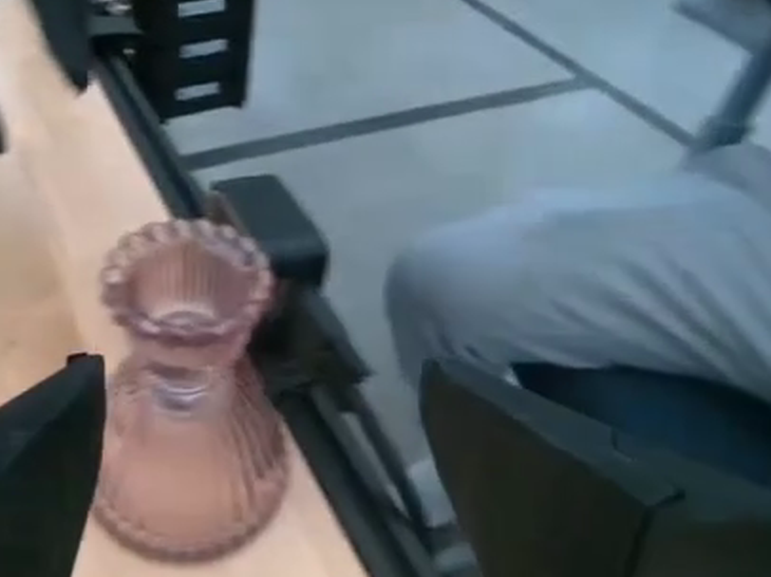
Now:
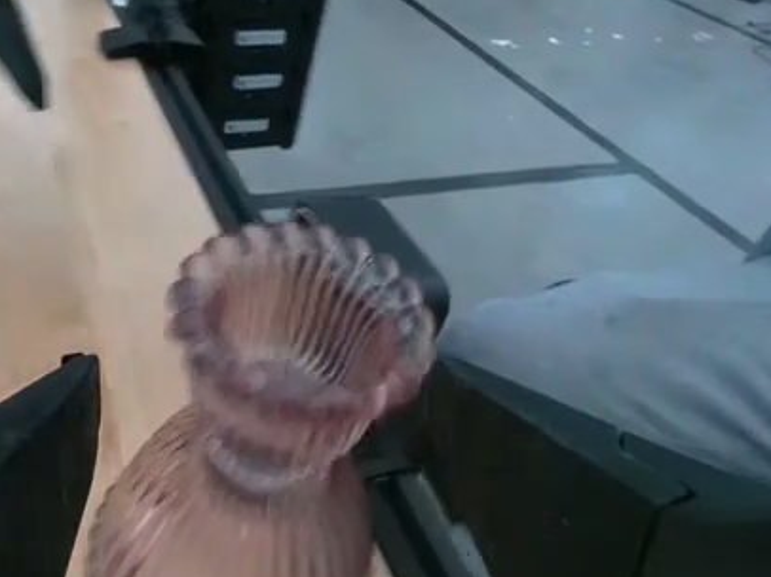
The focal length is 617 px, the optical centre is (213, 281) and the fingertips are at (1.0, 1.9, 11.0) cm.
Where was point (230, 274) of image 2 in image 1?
[141, 260]
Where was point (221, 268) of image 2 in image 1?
[135, 257]
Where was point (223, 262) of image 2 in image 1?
[136, 253]
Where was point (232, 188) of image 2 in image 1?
[173, 163]
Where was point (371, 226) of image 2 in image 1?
[266, 205]
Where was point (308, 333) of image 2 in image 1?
[199, 295]
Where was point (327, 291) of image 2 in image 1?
[211, 262]
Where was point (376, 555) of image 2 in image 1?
[291, 443]
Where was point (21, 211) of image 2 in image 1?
out of view
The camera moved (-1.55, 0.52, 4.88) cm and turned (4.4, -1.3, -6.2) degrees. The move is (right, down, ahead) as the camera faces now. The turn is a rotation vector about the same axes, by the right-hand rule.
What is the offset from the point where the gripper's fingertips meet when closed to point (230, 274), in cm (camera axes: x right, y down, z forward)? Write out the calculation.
Match in image 1: (141, 260)
Lens distortion: small
Without the rotation = (141, 260) rotated by (-4.4, 1.3, 6.2) degrees = (155, 300)
Parallax in x = 155 − 230 = -75 px
Pixels from centre = 155 − 213 = -58 px
Depth = (focal length × move right − pixels from centre × move ahead) ÷ parallax = (617 × (-1.55) − (-58) × 4.88) ÷ (-75) = (-956.35 − (-283.04)) ÷ (-75) = -673.31 ÷ (-75) = 9.0 cm
Right of the camera = (x − centre x) × depth ÷ focal length = (230 − 213) × 9.0 ÷ 617 = 0.2 cm
Down from the camera = (y − centre y) × depth ÷ focal length = (274 − 281) × 9.0 ÷ 617 = -0.1 cm
From the fingertips = (right, down, depth) − fingertips = (0.2, -0.1, 9.0) − (1.0, 1.9, 11.0) = (-0.8, -2.0, -2.0) cm
Would the fingertips close on that exact spot? no
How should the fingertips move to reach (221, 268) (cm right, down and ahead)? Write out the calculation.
Match in image 1: (135, 257)
Lens distortion: small
Without the rotation = (135, 257) rotated by (-4.4, 1.3, 6.2) degrees = (150, 297)
Parallax in x = 150 − 221 = -71 px
Pixels from centre = 150 − 213 = -63 px
Depth = (focal length × move right − pixels from centre × move ahead) ÷ parallax = (617 × (-1.55) − (-63) × 4.88) ÷ (-71) = (-956.35 − (-307.44)) ÷ (-71) = -648.91 ÷ (-71) = 9.1 cm
Right of the camera = (x − centre x) × depth ÷ focal length = (221 − 213) × 9.1 ÷ 617 = 0.1 cm
Down from the camera = (y − centre y) × depth ÷ focal length = (268 − 281) × 9.1 ÷ 617 = -0.2 cm
From the fingertips = (right, down, depth) − fingertips = (0.1, -0.2, 9.1) − (1.0, 1.9, 11.0) = (-0.9, -2.1, -1.9) cm
Would the fingertips close on that exact spot? no
